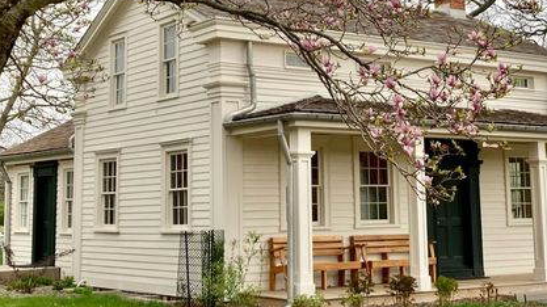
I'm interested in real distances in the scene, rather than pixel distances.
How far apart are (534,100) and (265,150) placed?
789 cm

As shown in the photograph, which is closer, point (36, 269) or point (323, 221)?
point (323, 221)

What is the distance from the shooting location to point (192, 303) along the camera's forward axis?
47.7 ft

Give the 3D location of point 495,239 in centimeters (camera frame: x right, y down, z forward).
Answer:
(508, 197, 1798)

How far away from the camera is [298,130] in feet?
43.1

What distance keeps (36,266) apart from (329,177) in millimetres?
9390

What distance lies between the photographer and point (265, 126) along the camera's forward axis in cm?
1365

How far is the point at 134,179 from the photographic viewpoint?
17.3 m

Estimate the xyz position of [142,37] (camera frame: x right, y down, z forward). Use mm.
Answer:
(-2918, -2584, 17416)

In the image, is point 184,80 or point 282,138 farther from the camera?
point 184,80

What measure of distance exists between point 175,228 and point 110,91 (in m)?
4.33

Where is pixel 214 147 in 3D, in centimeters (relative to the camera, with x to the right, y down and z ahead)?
(-111, -11, 1477)

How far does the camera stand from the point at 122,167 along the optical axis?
17.8m

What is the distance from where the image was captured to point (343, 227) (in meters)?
15.8

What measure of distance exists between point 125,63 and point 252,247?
5844mm

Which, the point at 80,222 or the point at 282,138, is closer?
the point at 282,138

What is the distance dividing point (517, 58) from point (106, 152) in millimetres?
10008

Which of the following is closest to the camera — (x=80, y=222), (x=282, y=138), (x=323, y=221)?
(x=282, y=138)

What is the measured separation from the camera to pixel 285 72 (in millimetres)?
15428

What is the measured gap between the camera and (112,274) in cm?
1782

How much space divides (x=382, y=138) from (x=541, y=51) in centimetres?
1536

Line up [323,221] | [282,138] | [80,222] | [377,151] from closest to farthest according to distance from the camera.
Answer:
[377,151], [282,138], [323,221], [80,222]

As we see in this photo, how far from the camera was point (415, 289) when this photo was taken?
14.1m
